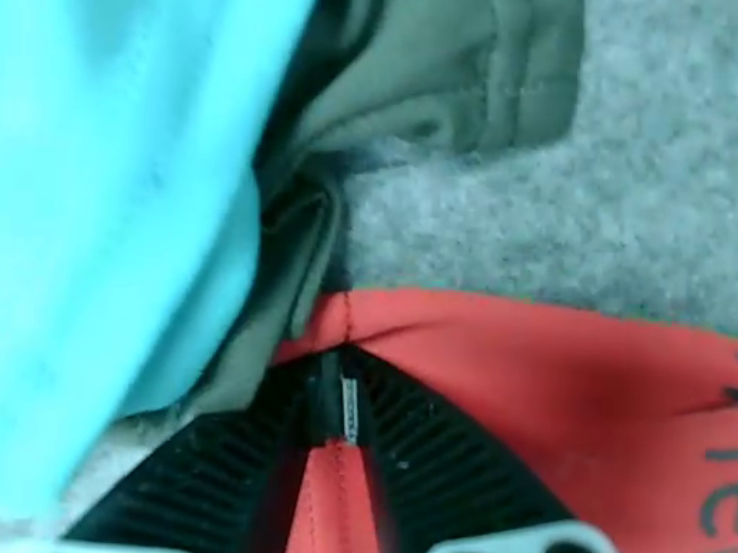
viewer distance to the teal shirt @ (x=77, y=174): 0.069 meters
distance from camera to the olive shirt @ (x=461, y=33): 0.086 meters
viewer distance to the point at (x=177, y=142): 0.072 meters
